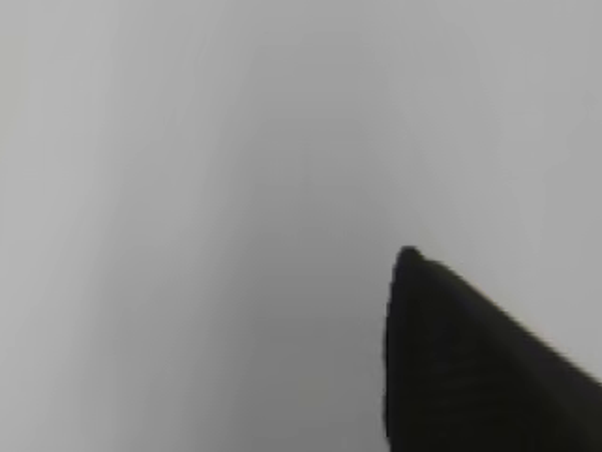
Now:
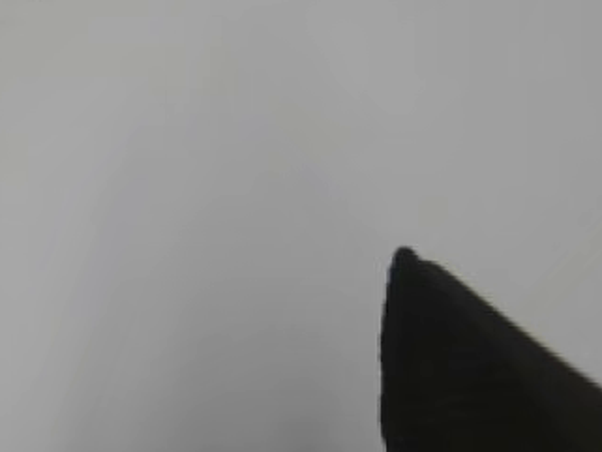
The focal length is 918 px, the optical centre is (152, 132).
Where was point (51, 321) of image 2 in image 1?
[71, 181]
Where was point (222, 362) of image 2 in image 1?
[254, 222]
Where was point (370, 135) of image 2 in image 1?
out of view
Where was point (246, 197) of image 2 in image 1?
[284, 36]
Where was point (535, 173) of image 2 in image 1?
out of view
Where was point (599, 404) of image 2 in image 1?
on the gripper
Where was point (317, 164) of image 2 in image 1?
out of view
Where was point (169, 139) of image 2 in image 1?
out of view
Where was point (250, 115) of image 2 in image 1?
out of view
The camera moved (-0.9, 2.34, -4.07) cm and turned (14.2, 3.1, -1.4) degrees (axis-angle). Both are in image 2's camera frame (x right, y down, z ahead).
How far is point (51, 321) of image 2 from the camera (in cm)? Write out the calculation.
In image 1: (71, 181)
Lens distortion: small
Corrected for the turn = (71, 181) rotated by (-14.2, -3.1, 1.4) degrees = (11, 416)
Parallax in y = 416 - 321 = 95 px
Pixels from centre = 416 - 132 = 284 px
Depth = (focal length * move down - pixels from centre * move ahead) / parallax = (918 * 2.34 - 284 * (-4.07)) / 95 = (2148.12 - (-1155.88)) / 95 = 3304 / 95 = 34.8 cm
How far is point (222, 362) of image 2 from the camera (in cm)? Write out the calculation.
In image 1: (254, 222)
Lens distortion: small
Corrected for the turn = (254, 222) rotated by (-14.2, -3.1, 1.4) degrees = (203, 464)
Parallax in y = 464 - 362 = 102 px
Pixels from centre = 464 - 132 = 332 px
Depth = (focal length * move down - pixels from centre * move ahead) / parallax = (918 * 2.34 - 332 * (-4.07)) / 102 = (2148.12 - (-1351.24)) / 102 = 3499.36 / 102 = 34.3 cm
